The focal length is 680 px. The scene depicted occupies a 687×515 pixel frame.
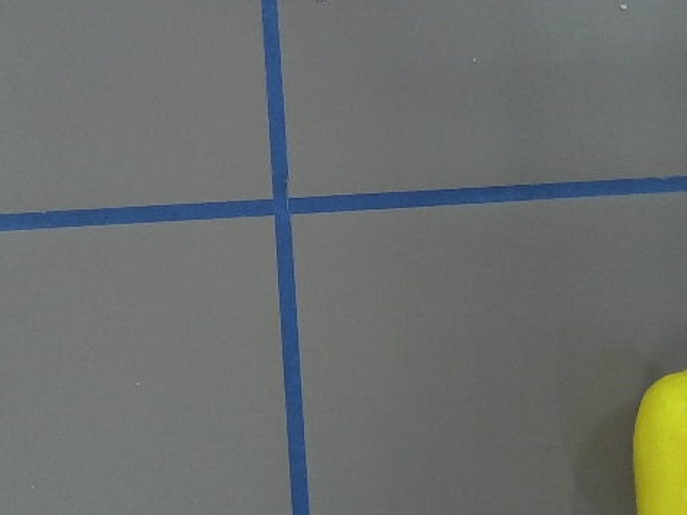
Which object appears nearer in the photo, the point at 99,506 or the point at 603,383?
the point at 99,506

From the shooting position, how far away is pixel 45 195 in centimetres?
38.2

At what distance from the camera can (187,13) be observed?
1.302 feet

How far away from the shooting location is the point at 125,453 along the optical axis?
37.9 cm

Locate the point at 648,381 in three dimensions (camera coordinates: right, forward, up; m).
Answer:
(0.181, 0.414, -0.074)

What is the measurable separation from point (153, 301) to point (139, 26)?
0.536 ft

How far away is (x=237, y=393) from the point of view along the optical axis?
38.8cm

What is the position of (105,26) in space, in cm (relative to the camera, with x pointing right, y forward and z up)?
(-14.1, 39.1, 13.7)

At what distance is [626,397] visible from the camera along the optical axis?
1.350ft

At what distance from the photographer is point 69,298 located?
1.248ft

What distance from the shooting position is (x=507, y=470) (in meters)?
0.402

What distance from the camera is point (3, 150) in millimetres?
381

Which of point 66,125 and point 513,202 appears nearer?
point 66,125

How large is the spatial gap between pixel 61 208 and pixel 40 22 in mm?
112

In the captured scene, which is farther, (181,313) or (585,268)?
(585,268)

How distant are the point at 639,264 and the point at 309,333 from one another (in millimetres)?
204

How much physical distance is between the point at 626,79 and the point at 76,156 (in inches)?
13.23

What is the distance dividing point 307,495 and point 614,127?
287mm

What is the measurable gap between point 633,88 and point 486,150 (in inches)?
3.99

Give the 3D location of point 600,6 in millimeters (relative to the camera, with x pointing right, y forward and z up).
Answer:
(159, 425, 156)

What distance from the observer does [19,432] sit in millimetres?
373
